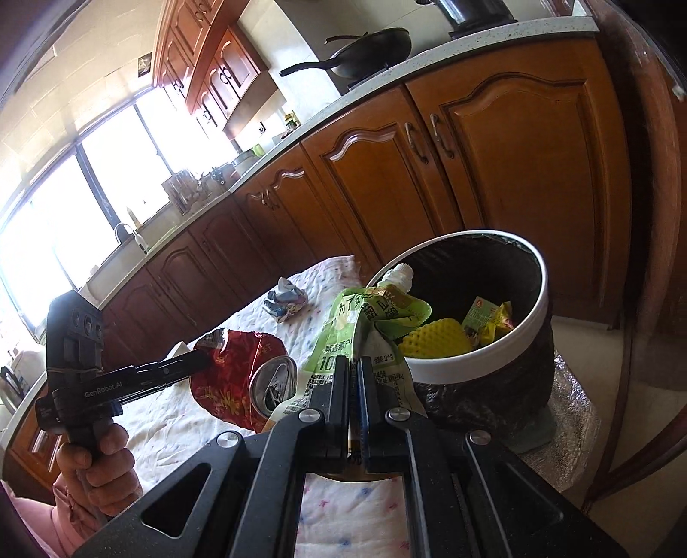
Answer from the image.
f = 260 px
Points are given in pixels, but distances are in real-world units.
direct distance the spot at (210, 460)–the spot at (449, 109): 638 millimeters
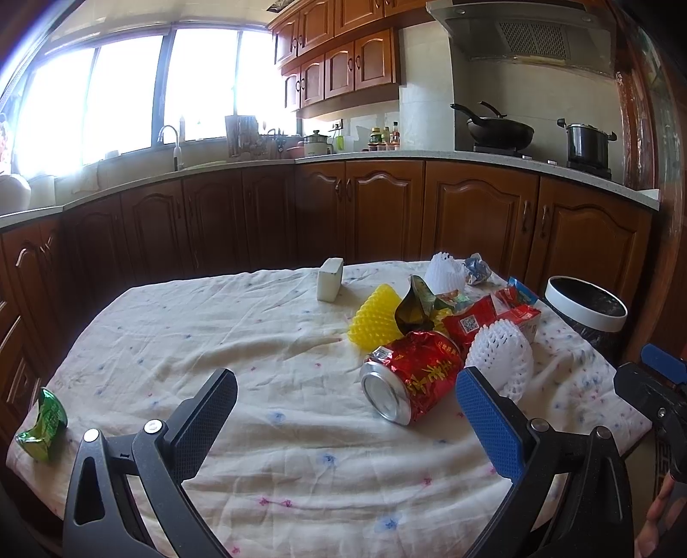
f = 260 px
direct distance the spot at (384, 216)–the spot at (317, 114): 1321 millimeters
